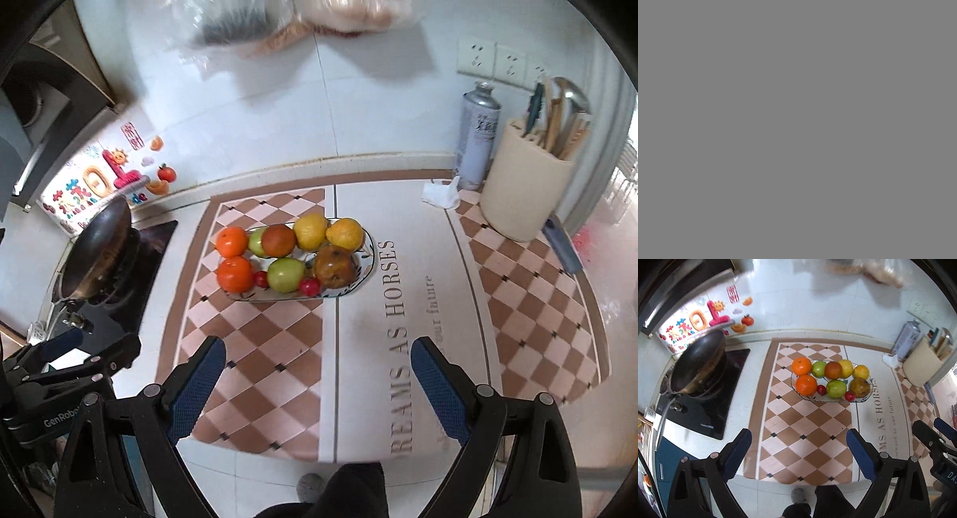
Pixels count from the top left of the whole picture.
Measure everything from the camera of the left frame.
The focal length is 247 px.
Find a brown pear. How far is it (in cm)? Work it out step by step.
Pixel: (333, 265)
Edges: (324, 246), (341, 288)
Apparent size = √((341 − 324)² + (288 − 246)²) = 45 px
Real size ≈ 6.6 cm
Depth = focal length × real size / apparent size = 247 × 6.6 / 45 = 36.2 cm
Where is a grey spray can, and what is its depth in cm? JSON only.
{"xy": [478, 131], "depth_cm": 33.9}
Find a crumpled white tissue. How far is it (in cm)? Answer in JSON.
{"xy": [443, 193], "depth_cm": 45.0}
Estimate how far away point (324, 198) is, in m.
0.52
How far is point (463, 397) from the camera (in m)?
0.07
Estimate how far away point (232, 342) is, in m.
0.38
